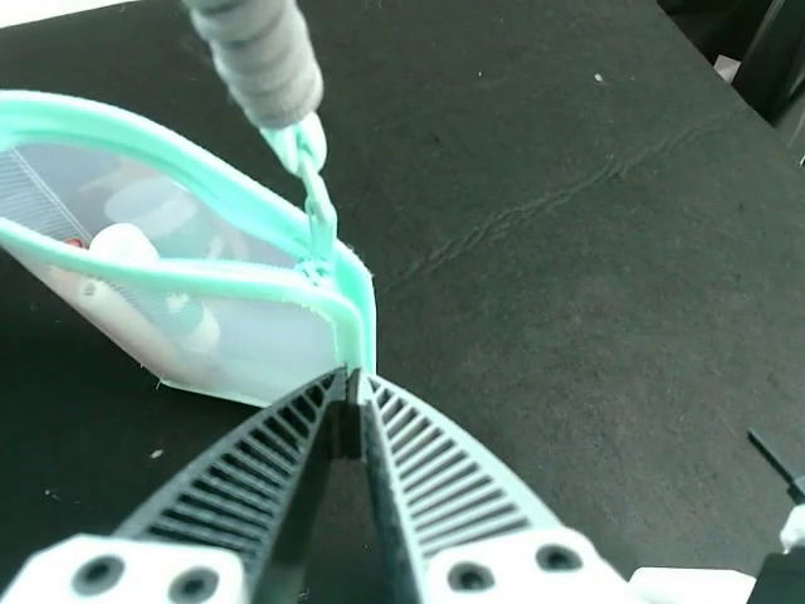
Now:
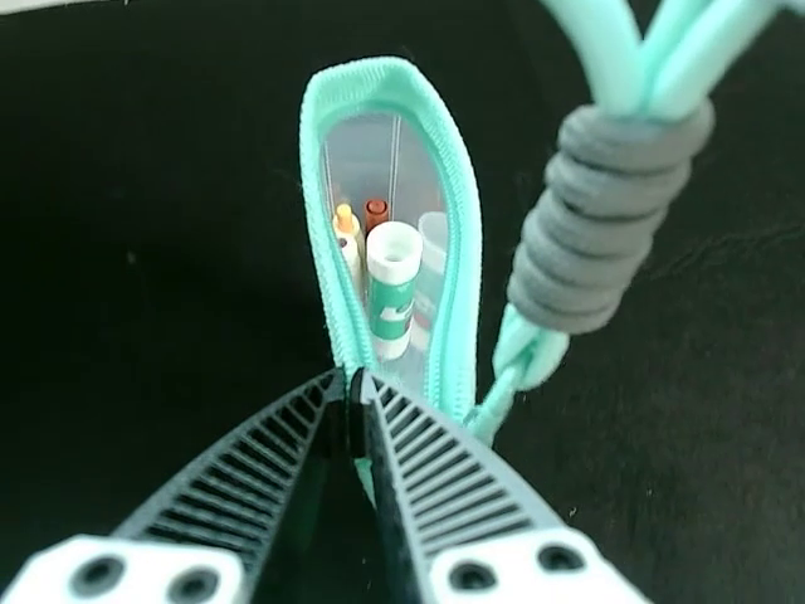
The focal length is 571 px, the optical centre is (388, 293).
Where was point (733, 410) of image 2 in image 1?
[534, 361]
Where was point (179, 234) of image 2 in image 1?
out of view
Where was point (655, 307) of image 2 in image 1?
[452, 285]
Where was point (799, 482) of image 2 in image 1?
[603, 413]
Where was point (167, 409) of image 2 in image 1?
out of view
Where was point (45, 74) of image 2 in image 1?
out of view
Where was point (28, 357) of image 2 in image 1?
out of view
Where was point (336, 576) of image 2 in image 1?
out of view
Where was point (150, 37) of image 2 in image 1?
out of view
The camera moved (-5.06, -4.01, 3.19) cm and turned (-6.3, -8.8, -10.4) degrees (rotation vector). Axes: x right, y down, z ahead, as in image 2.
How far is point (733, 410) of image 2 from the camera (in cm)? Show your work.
Match in image 1: (534, 361)
Lens distortion: small
Without the rotation = (534, 361) rotated by (6.3, 8.8, 10.4) degrees = (620, 334)
Disparity in x = 620 - 733 = -113 px
Pixels from centre = 620 - 388 = 232 px
Depth = (focal length × move right - pixels from centre × move ahead) / disparity = (571 × (-5.06) - 232 × 3.19) / (-113) = (-2889.26 - 740.08) / (-113) = -3629.34 / (-113) = 32.1 cm
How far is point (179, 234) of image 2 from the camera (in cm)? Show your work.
Match in image 1: out of view, so can't triangulate
Depth by eye ≈ 30.2 cm
